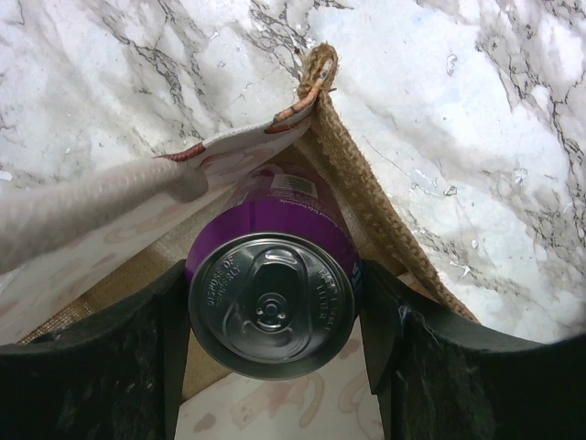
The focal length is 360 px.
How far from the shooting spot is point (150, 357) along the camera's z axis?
92 millimetres

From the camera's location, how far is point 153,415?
9.3 centimetres

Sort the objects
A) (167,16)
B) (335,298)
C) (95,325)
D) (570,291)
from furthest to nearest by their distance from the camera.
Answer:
(570,291) → (167,16) → (335,298) → (95,325)

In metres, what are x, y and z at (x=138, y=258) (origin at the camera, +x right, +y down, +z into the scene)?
(-0.109, 0.025, 0.252)

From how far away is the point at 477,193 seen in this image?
0.782 ft

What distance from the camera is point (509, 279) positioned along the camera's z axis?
25.2 centimetres

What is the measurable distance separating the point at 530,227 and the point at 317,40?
0.188 metres

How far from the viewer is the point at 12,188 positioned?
24.7 cm

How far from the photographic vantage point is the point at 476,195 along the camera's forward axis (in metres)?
0.239

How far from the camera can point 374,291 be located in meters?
0.114

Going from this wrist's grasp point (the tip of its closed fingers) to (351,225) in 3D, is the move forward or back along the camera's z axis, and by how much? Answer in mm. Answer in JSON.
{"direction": "forward", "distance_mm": 93}

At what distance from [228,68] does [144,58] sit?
54 mm

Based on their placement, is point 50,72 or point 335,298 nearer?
point 335,298

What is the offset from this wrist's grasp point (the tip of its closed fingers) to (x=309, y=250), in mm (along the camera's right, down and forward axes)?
(12, -9, -34)

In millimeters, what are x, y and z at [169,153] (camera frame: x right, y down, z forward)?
(-83, -45, 239)

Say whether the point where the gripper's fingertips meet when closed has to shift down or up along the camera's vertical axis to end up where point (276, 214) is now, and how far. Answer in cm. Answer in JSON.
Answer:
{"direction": "up", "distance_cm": 2.1}

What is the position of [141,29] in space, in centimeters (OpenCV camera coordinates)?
(-9.5, -11.9, 22.1)

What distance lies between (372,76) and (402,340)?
0.596 feet

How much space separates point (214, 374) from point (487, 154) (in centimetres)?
24.5

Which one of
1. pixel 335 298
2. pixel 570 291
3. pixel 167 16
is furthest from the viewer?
pixel 570 291

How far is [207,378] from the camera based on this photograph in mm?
268

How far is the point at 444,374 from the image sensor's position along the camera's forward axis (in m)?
0.064

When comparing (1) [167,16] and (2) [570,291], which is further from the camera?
(2) [570,291]

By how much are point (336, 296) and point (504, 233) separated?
0.595ft

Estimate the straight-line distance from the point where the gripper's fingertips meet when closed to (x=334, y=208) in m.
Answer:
0.034

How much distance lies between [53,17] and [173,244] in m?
0.159

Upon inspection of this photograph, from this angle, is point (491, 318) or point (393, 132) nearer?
point (393, 132)
